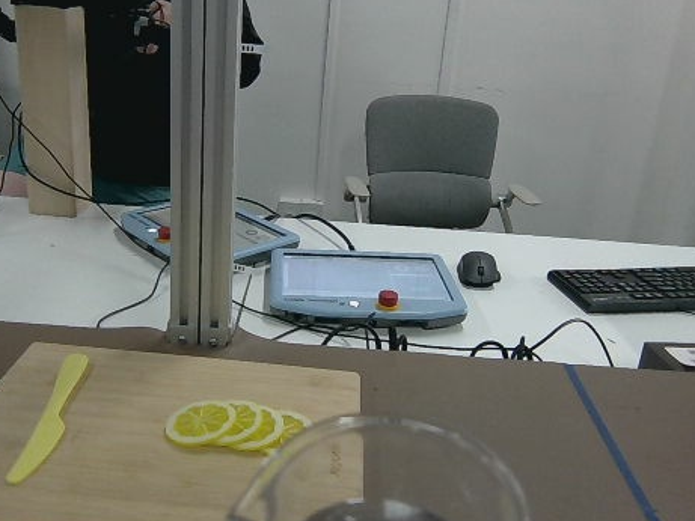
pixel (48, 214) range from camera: 1.34 metres.
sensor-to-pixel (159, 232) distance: 1.20 metres.
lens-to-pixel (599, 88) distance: 2.59 metres.
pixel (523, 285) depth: 1.23 metres.
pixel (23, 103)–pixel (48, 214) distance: 0.22 metres.
